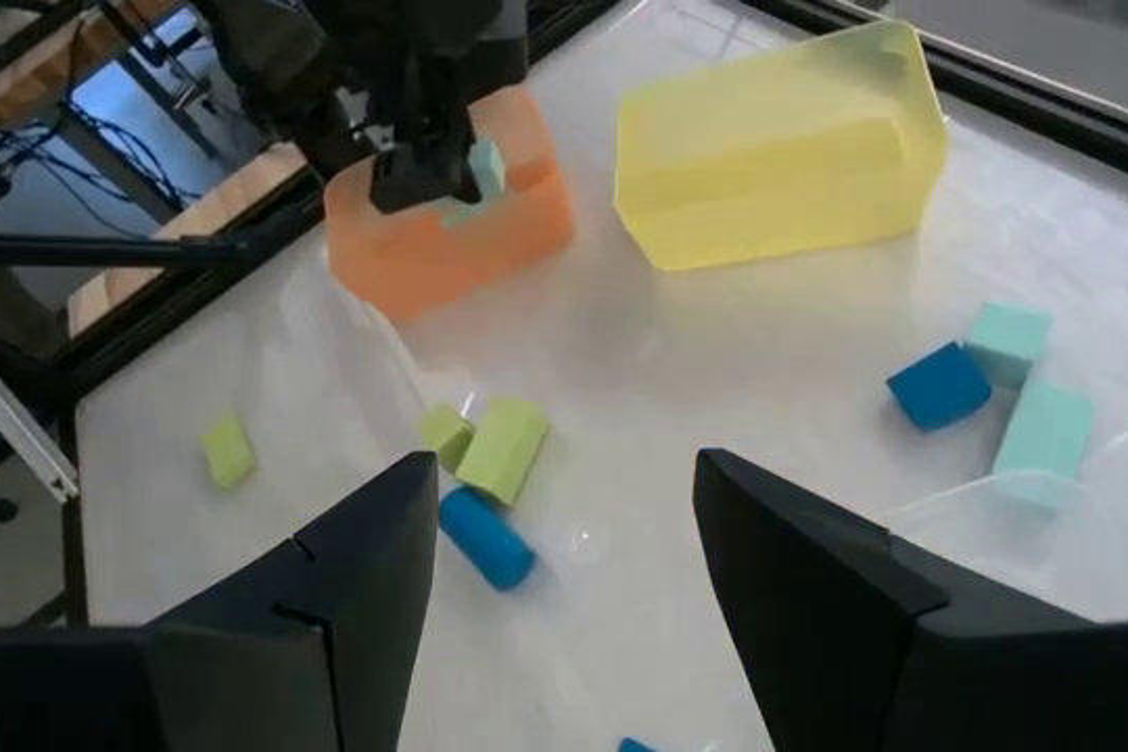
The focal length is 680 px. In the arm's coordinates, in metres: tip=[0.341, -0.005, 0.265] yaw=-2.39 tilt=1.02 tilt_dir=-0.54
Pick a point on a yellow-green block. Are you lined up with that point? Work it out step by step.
Yellow-green block: pixel (510, 431)
Spot straight below the gripper: (783, 717)
Offset right in the image: about -0.124 m
Offset up in the image: about 0.162 m
Image right, in the arm's axes = (cos(yaw), sin(yaw)) = (cos(-2.39), sin(-2.39)) = (-0.731, -0.683)
Image up, in the arm's axes = (-sin(yaw), cos(yaw)) = (0.683, -0.731)
Move = offset right * image right + offset up * image up = -0.124 * (-0.731, -0.683) + 0.162 * (0.683, -0.731) = (0.201, -0.034) m
New position = tip + move = (0.341, -0.005) + (0.201, -0.034) = (0.542, -0.039) m
Length of the move = sqrt(0.201^2 + (-0.034)^2) = 0.204 m
Lined up (within 0.02 m)? 0.204 >= 0.02, so no
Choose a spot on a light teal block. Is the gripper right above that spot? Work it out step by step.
Light teal block: pixel (1007, 337)
Spot straight below the gripper: (783, 717)
Offset right in the image: about 0.143 m
Offset up in the image: about 0.157 m
Image right, in the arm's axes = (cos(yaw), sin(yaw)) = (cos(-2.39), sin(-2.39)) = (-0.731, -0.683)
Image up, in the arm's axes = (-sin(yaw), cos(yaw)) = (0.683, -0.731)
Move = offset right * image right + offset up * image up = 0.143 * (-0.731, -0.683) + 0.157 * (0.683, -0.731) = (0.003, -0.212) m
New position = tip + move = (0.341, -0.005) + (0.003, -0.212) = (0.344, -0.217) m
Length of the move = sqrt(0.003^2 + (-0.212)^2) = 0.212 m
Lined up (within 0.02 m)? 0.212 >= 0.02, so no
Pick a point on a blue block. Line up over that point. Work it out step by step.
Blue block: pixel (943, 389)
Spot straight below the gripper: (783, 717)
Offset right in the image: about 0.108 m
Offset up in the image: about 0.141 m
Image right, in the arm's axes = (cos(yaw), sin(yaw)) = (cos(-2.39), sin(-2.39)) = (-0.731, -0.683)
Image up, in the arm's axes = (-sin(yaw), cos(yaw)) = (0.683, -0.731)
Move = offset right * image right + offset up * image up = 0.108 * (-0.731, -0.683) + 0.141 * (0.683, -0.731) = (0.017, -0.177) m
New position = tip + move = (0.341, -0.005) + (0.017, -0.177) = (0.358, -0.182) m
Length of the move = sqrt(0.017^2 + (-0.177)^2) = 0.178 m
Lined up already (within 0.02 m)? 0.178 >= 0.02, so no
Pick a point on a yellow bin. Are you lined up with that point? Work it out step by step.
Yellow bin: pixel (780, 149)
Spot straight below the gripper: (783, 717)
Offset right in the image: about 0.074 m
Offset up in the image: about 0.356 m
Image right, in the arm's axes = (cos(yaw), sin(yaw)) = (cos(-2.39), sin(-2.39)) = (-0.731, -0.683)
Image up, in the arm's axes = (-sin(yaw), cos(yaw)) = (0.683, -0.731)
Move = offset right * image right + offset up * image up = 0.074 * (-0.731, -0.683) + 0.356 * (0.683, -0.731) = (0.189, -0.311) m
New position = tip + move = (0.341, -0.005) + (0.189, -0.311) = (0.530, -0.316) m
Length of the move = sqrt(0.189^2 + (-0.311)^2) = 0.364 m
Lined up (within 0.02 m)? 0.364 >= 0.02, so no
